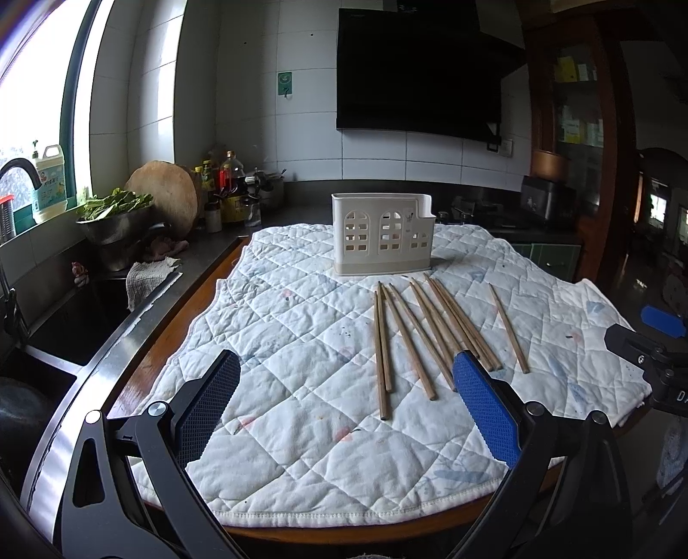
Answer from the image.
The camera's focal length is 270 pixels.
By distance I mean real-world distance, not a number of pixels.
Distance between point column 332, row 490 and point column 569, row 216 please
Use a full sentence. The segment joining point column 332, row 490 and point column 569, row 216 has a length of 144 centimetres.
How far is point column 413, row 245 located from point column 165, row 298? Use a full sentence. The distance from point column 413, row 245 to point column 165, row 298 is 51 centimetres.
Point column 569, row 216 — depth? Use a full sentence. The distance from the camera to point column 569, row 216 is 94 centimetres.
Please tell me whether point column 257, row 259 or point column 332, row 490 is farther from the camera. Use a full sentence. In terms of distance to the camera, between point column 257, row 259 and point column 332, row 490 the larger belongs to point column 257, row 259.
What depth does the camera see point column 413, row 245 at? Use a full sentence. Point column 413, row 245 has a depth from the camera of 49 centimetres.
